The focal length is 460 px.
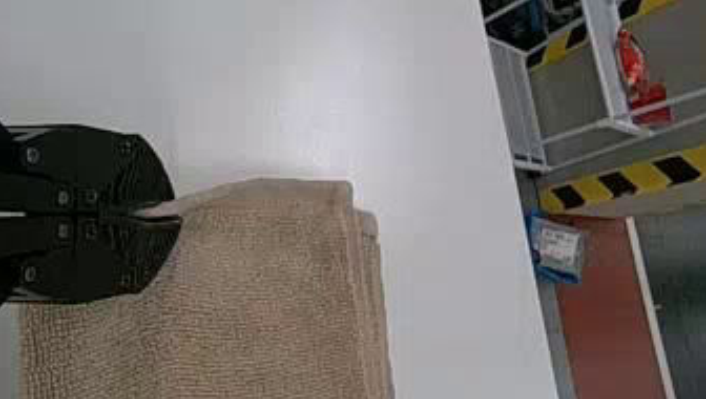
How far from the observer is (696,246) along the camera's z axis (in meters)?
2.888

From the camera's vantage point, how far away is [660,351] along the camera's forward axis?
2.263 m

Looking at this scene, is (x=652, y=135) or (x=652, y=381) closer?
(x=652, y=135)

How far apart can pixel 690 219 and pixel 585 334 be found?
1.596 m

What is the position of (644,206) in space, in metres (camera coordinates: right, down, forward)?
(1.321, 0.035, 2.155)

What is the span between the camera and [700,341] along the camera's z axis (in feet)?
8.517

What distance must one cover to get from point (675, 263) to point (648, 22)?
4.984ft

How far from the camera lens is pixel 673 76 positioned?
1.678 m

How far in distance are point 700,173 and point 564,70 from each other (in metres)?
0.656

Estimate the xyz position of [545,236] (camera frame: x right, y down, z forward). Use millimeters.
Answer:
(730, 142, 1782)

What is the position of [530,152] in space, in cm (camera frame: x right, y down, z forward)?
(67.9, -18.1, 180.5)

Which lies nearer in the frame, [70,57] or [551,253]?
[70,57]

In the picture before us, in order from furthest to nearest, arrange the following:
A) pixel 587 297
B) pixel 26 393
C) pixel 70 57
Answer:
pixel 587 297 → pixel 70 57 → pixel 26 393

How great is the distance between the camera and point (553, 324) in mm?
1771

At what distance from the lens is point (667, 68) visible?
66.79 inches

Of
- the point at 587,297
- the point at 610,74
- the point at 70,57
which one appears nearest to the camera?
the point at 70,57

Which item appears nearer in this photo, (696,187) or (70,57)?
(70,57)

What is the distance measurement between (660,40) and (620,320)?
3.896 feet

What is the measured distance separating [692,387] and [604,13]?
6.428 feet

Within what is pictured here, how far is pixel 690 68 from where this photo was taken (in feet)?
5.385

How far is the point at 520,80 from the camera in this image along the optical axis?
190.2cm

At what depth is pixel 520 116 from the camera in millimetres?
1830

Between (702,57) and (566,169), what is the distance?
56.1 cm
